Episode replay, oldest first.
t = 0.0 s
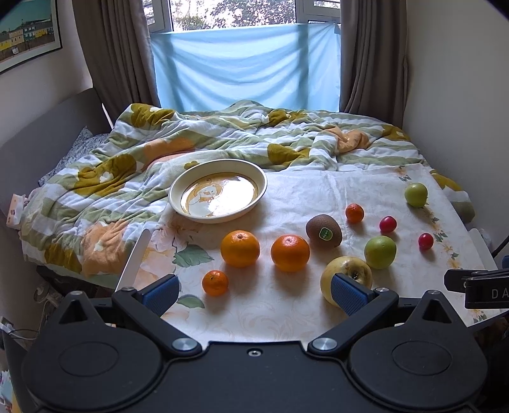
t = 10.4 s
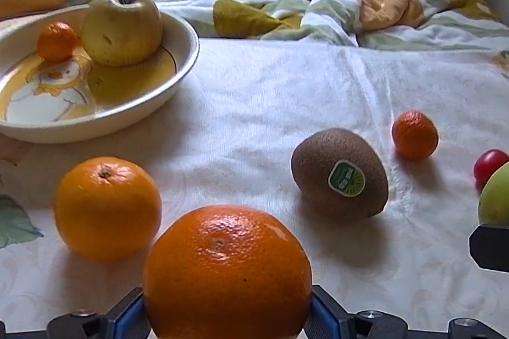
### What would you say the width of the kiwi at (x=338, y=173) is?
2.0 inches

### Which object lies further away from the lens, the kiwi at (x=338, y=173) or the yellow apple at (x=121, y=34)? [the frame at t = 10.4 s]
The yellow apple

